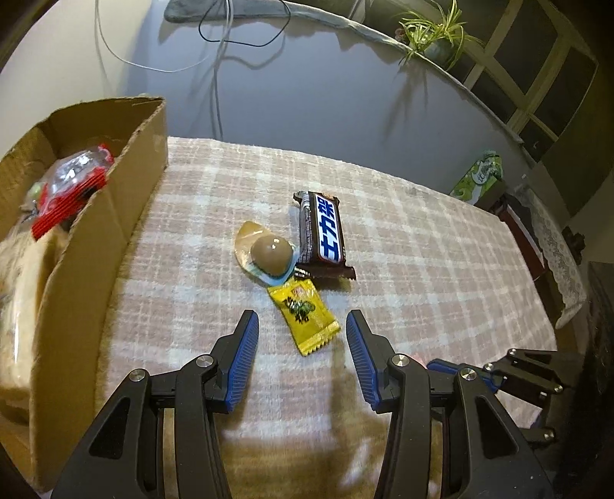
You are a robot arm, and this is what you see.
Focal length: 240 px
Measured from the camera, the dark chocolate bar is 154 millimeters away.
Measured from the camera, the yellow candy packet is 135 millimeters away.
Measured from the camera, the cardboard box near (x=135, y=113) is 135 millimeters away.
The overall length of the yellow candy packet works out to 46 millimeters.
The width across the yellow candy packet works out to 24 millimeters.
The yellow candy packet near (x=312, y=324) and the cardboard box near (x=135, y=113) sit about 219 millimeters from each other.
